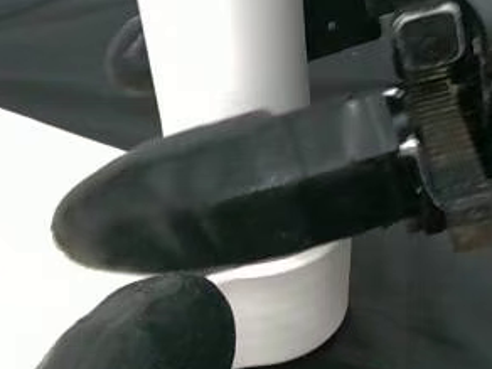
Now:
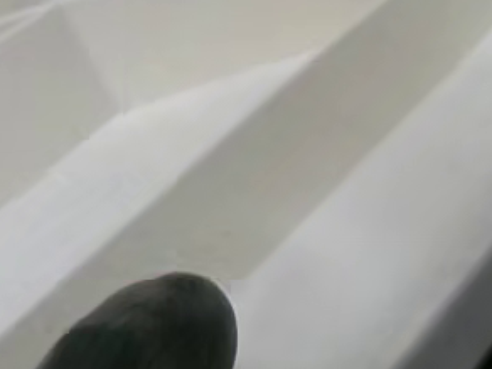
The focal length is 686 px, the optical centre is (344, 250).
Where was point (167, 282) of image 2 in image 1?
on the gripper
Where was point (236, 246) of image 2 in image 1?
out of view
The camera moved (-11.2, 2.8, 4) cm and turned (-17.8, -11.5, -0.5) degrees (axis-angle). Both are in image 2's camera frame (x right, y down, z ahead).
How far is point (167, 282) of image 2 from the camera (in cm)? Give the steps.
Same point in image 1: it moves with the camera, so can't triangulate
Depth: about 9.1 cm
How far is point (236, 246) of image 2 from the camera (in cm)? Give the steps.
Same point in image 1: out of view, so can't triangulate
Depth: about 13.5 cm
